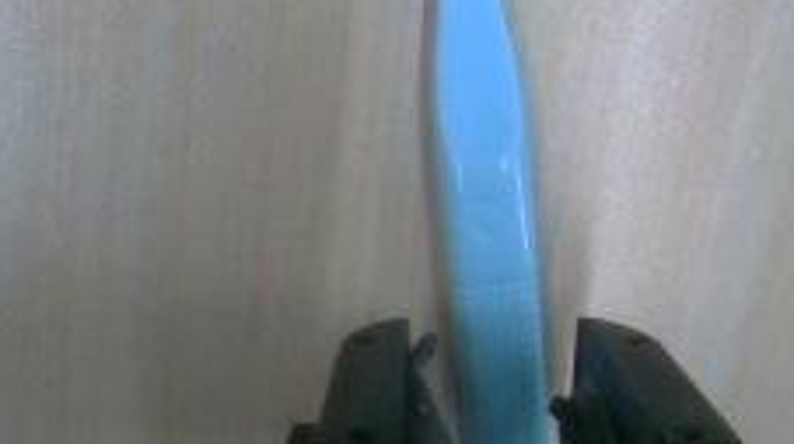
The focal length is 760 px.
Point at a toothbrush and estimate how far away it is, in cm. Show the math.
Location: (477, 82)
Opposite edges: (457, 331), (541, 324)
Span in pixels = √((541 − 457)² + (331 − 324)²) = 84 px
Physical span ≈ 1.2 cm
Distance = focal length × physical span ÷ span in pixels = 760 × 1.2 ÷ 84 = 10.9 cm
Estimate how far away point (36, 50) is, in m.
0.106
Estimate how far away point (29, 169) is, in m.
0.111
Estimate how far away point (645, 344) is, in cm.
9.0
